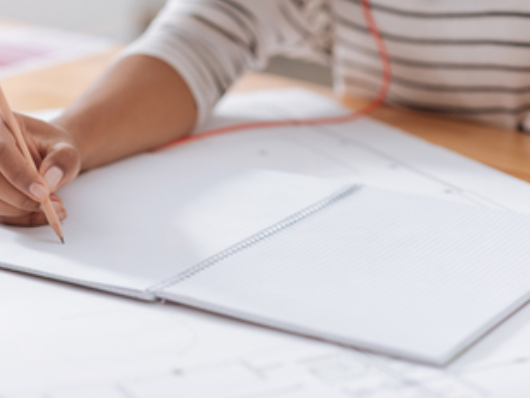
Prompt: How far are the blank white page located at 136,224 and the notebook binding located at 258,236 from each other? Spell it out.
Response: nine centimetres

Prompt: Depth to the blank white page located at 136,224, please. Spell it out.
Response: eighty-seven centimetres

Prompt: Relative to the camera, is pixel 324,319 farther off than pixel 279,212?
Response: nope

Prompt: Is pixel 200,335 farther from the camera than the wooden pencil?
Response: nope

